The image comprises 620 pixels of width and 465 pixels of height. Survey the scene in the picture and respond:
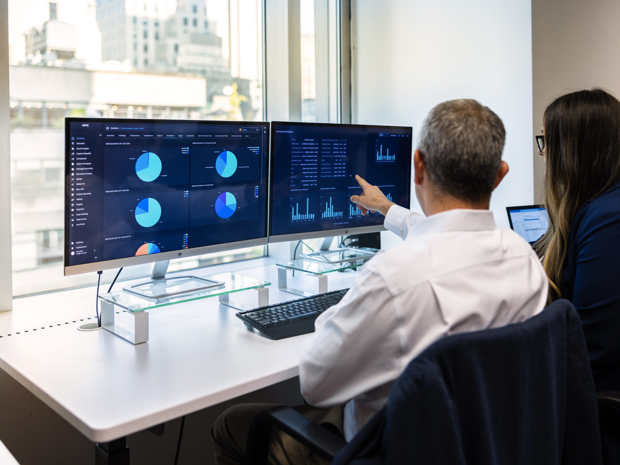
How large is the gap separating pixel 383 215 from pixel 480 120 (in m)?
1.18

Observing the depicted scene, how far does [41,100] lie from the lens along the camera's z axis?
195cm

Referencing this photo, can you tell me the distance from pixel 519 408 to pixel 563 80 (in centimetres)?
190

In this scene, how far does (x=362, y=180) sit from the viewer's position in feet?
6.81

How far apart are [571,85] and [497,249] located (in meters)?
1.75

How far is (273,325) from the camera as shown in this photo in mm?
1483

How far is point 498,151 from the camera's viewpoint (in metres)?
1.03

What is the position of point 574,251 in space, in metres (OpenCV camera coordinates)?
(0.69, 0.05, 1.40)

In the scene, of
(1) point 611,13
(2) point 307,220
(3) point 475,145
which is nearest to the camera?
(3) point 475,145

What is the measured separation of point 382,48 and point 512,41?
2.31 ft

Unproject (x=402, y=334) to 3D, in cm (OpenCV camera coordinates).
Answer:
(16, 18, 94)

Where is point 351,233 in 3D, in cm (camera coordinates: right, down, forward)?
(16, 0, 216)

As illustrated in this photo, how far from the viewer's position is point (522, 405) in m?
0.91

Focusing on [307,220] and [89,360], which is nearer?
[89,360]

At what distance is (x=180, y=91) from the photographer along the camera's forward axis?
231 centimetres

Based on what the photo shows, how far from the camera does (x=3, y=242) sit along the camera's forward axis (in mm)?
1823

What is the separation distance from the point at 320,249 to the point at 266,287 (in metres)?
0.59

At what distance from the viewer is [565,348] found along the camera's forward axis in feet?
3.26

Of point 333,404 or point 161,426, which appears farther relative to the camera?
point 161,426

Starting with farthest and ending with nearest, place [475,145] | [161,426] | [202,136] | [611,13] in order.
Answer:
[611,13], [202,136], [161,426], [475,145]

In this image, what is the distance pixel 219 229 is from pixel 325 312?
2.32 ft

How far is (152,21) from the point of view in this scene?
87.3 inches

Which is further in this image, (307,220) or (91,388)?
(307,220)
